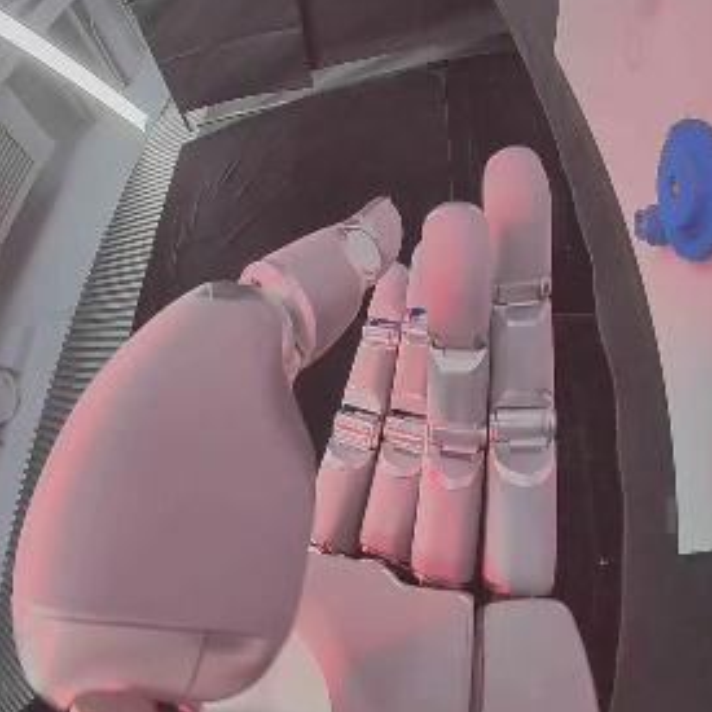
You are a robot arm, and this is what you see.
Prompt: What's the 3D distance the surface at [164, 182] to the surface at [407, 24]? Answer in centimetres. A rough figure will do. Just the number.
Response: 115

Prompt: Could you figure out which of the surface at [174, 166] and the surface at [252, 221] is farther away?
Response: surface at [174, 166]

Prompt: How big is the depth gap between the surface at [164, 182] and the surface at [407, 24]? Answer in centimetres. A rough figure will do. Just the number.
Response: 27

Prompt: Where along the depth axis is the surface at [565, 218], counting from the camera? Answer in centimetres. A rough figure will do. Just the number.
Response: 82

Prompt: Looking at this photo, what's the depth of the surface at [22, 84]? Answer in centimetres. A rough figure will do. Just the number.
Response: 117

